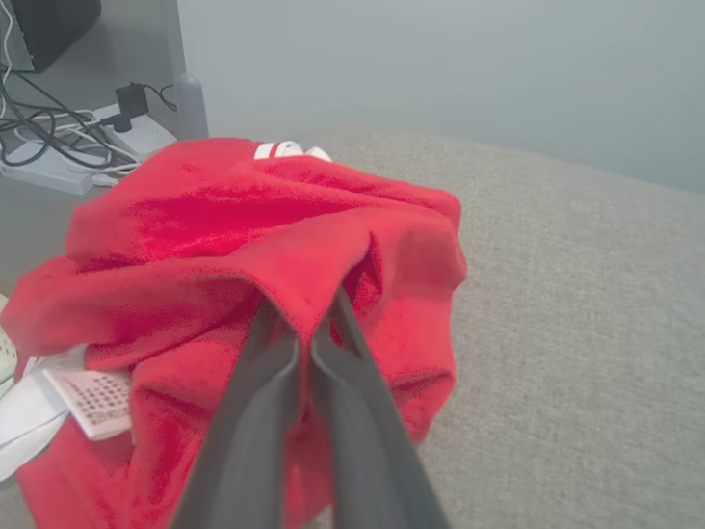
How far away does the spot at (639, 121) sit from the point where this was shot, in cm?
Around 54.4 centimetres

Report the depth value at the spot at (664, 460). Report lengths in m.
Around 0.175 metres

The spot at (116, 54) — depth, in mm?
Around 1368 millimetres

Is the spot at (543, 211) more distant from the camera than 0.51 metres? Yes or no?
No

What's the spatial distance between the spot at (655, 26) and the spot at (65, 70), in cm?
Around 140.9 centimetres

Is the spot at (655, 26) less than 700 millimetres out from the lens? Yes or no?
Yes

